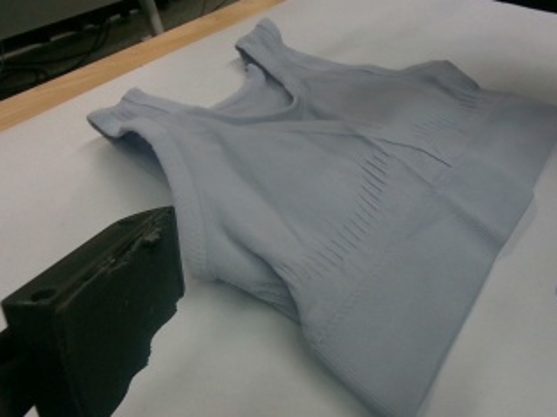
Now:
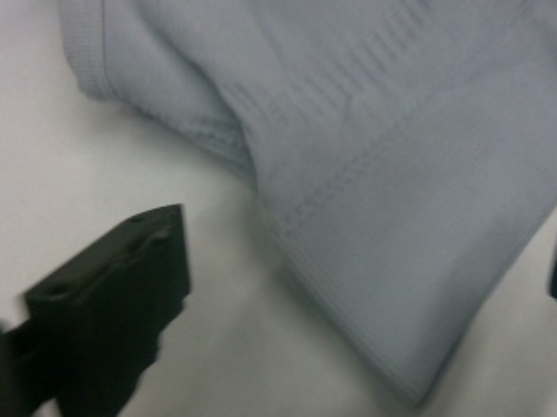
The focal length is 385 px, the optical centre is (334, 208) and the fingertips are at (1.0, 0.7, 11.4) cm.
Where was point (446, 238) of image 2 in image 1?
[410, 332]
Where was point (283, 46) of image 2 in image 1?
[301, 235]
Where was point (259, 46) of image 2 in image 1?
[289, 238]
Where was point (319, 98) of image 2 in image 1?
[325, 262]
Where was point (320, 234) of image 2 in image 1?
[337, 339]
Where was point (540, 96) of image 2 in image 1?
[451, 238]
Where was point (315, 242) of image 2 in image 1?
[335, 345]
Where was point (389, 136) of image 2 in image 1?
[368, 278]
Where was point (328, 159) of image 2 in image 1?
[336, 297]
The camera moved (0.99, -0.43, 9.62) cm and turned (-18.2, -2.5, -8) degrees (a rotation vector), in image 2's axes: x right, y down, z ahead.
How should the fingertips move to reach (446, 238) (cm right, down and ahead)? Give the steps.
Match in image 1: (410, 332)
Lens distortion: small
Without the rotation = (410, 332) rotated by (18.2, 2.5, 8) degrees = (414, 216)
Parallax in x = 414 - 446 = -32 px
Pixels from centre = 414 - 334 = 80 px
Depth = (focal length * move right - pixels from centre * move ahead) / parallax = (385 * 0.99 - 80 * 9.62) / (-32) = (381.15 - 769.6) / (-32) = -388.45 / (-32) = 12.1 cm
Right of the camera = (x - centre x) * depth / focal length = (446 - 334) * 12.1 / 385 = 3.5 cm
Down from the camera = (y - centre y) * depth / focal length = (238 - 208) * 12.1 / 385 = 0.9 cm
Offset = (right, down, depth) - fingertips = (3.5, 0.9, 12.1) - (1.0, 0.7, 11.4) = (2.5, 0.2, 0.7) cm
Between the fingers? maybe
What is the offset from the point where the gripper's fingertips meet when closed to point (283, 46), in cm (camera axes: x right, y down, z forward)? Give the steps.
Match in image 1: (301, 235)
Lens distortion: small
Without the rotation = (301, 235) rotated by (18.2, 2.5, 8) degrees = (322, 107)
Parallax in y = 107 - 46 = 61 px
Pixels from centre = 107 - 208 = -101 px
Depth = (focal length * move down - pixels from centre * move ahead) / parallax = (385 * (-0.43) - (-101) * 9.62) / 61 = (-165.55 - (-971.62)) / 61 = 806.07 / 61 = 13.2 cm
Right of the camera = (x - centre x) * depth / focal length = (283 - 334) * 13.2 / 385 = -1.7 cm
Down from the camera = (y - centre y) * depth / focal length = (46 - 208) * 13.2 / 385 = -5.6 cm
Offset = (right, down, depth) - fingertips = (-1.7, -5.6, 13.2) - (1.0, 0.7, 11.4) = (-2.7, -6.3, 1.8) cm
Between the fingers? no
